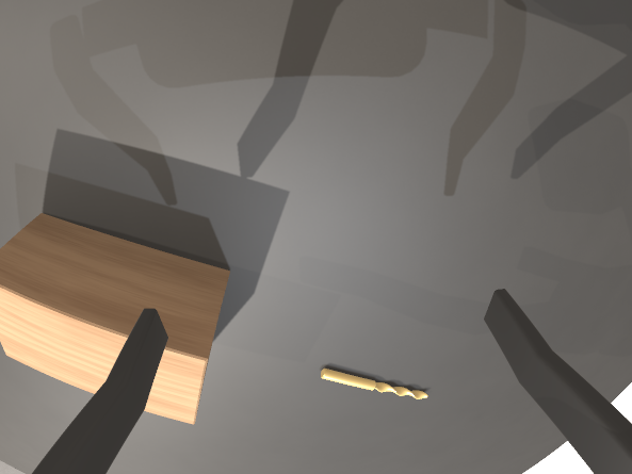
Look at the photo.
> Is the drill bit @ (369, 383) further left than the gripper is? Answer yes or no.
No.
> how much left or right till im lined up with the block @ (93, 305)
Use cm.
7.5 cm left.
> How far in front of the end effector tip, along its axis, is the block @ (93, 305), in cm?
0.6 cm.
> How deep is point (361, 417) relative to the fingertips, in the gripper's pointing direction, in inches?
1.7 in.
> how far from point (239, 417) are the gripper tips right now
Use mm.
149 mm.
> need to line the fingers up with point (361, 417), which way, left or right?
Right.
